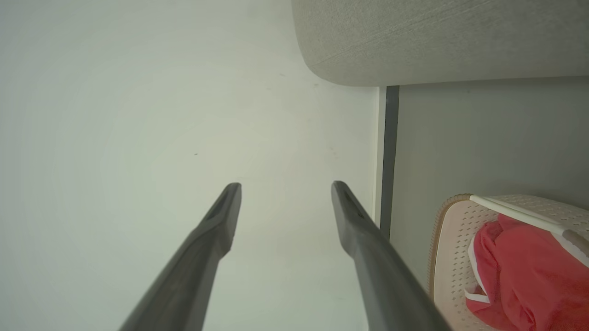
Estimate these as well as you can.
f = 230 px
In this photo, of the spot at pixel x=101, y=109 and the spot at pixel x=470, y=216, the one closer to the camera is the spot at pixel x=470, y=216.
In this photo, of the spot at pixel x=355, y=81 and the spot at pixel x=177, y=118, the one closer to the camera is the spot at pixel x=355, y=81.
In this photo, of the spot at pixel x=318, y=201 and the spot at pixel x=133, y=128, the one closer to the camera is the spot at pixel x=133, y=128.
